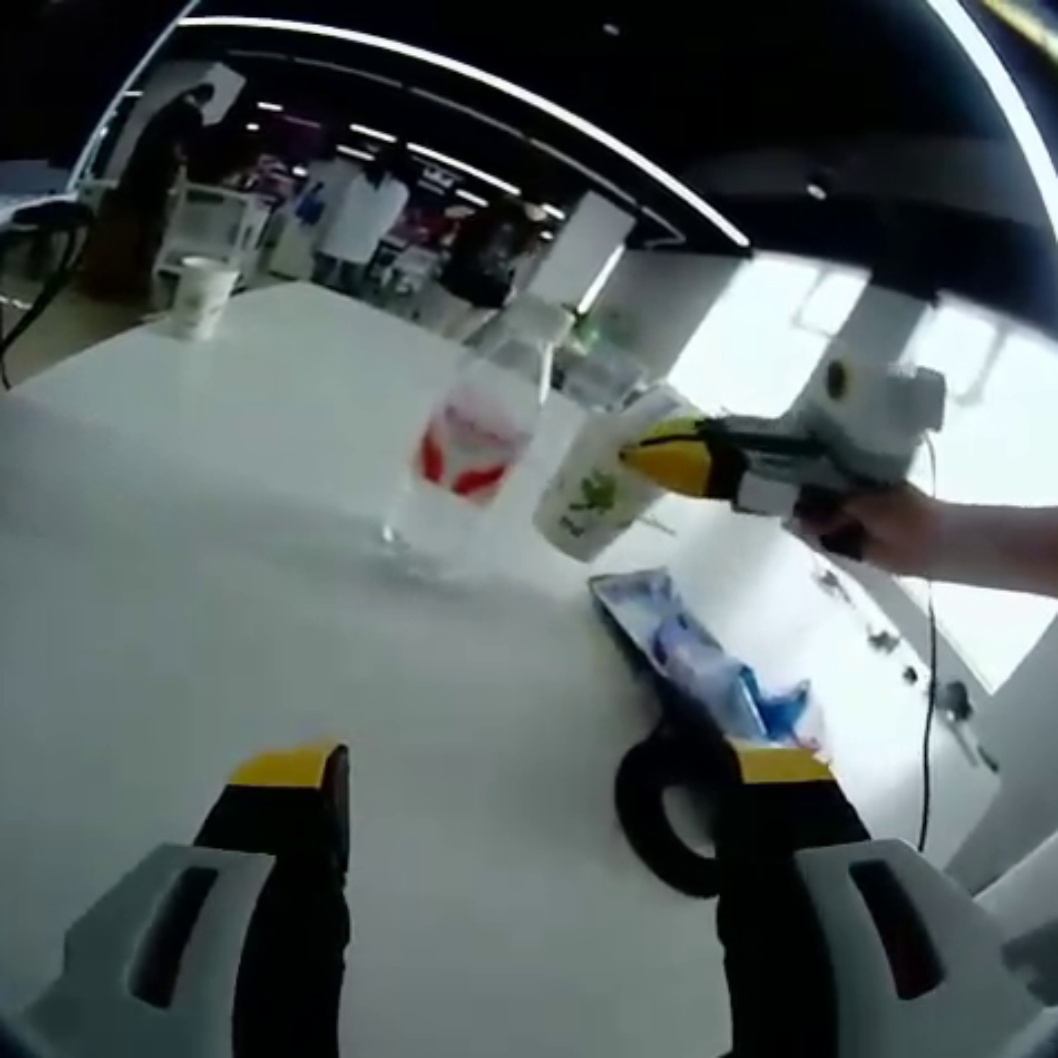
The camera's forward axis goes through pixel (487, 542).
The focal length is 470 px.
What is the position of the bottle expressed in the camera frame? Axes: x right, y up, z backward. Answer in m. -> [-0.018, 0.059, -0.237]
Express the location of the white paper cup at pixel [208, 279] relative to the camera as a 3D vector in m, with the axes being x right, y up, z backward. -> [-0.316, 0.276, -0.350]
